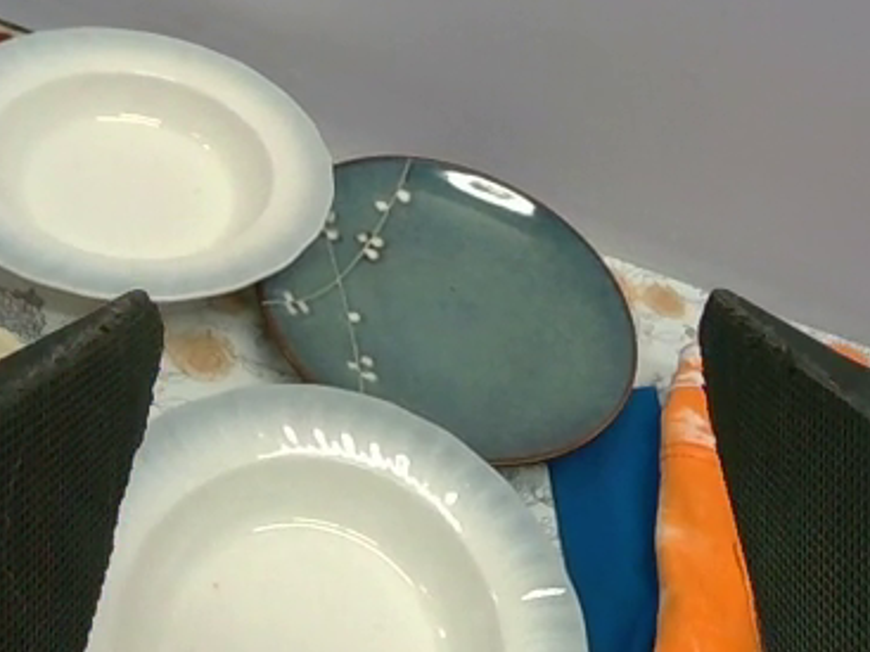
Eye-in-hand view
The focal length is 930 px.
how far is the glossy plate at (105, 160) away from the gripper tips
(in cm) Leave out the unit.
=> 40.3
